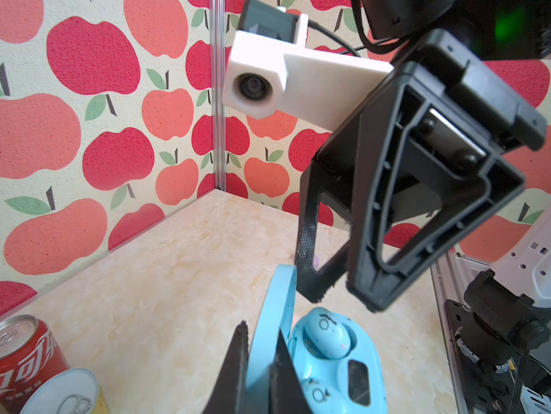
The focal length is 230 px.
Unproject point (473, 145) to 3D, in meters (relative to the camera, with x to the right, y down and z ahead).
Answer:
(0.084, -0.025, 0.106)

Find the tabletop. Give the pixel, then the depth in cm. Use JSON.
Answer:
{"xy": [182, 286], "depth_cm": 47.9}

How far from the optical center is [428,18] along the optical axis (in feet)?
0.40

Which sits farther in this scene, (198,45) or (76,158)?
(198,45)

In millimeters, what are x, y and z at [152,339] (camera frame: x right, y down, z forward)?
(-209, 210, 380)

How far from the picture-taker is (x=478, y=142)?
0.10m

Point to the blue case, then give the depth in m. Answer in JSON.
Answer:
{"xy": [376, 365], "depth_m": 0.093}

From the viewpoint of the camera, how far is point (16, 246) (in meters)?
0.40

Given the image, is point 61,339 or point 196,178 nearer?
point 61,339

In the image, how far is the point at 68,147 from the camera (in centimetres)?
44.1

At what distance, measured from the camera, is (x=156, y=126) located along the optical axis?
621mm

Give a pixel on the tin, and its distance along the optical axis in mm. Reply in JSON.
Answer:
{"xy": [68, 391], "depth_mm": 257}

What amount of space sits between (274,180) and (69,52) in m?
0.61

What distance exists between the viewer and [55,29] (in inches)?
15.12

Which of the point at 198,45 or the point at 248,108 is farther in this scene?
the point at 198,45

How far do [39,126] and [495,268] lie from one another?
0.80 metres

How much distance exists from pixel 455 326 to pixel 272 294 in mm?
541

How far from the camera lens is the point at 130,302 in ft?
1.42

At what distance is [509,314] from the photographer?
36.3cm

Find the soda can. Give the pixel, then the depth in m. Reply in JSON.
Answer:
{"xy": [17, 359], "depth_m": 0.238}

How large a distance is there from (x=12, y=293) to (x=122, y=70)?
1.598ft
